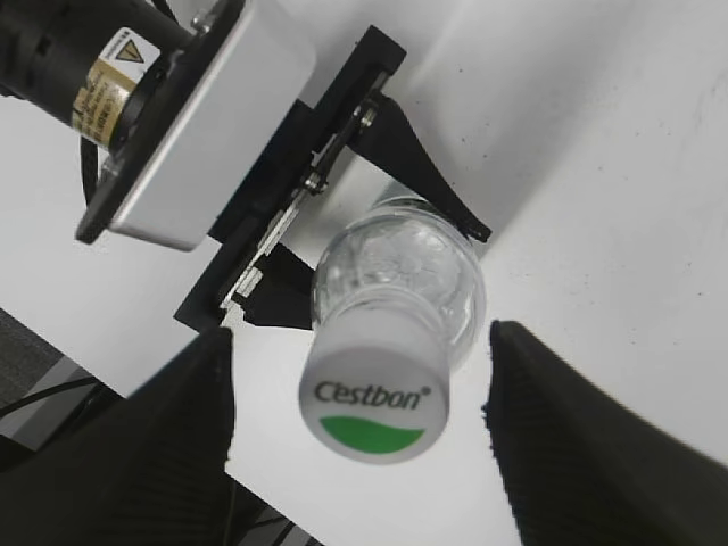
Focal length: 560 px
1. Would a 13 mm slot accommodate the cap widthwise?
No.
